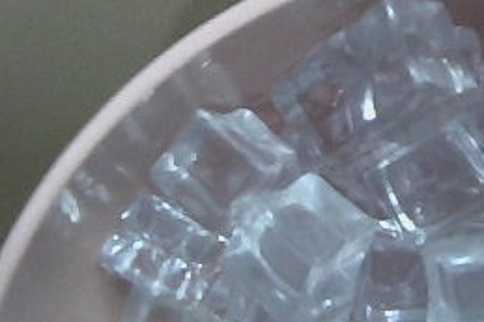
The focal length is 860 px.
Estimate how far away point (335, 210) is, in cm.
19.2
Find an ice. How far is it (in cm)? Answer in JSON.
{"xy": [228, 156], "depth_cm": 18.8}
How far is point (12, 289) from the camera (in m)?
0.147
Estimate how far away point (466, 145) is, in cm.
18.8
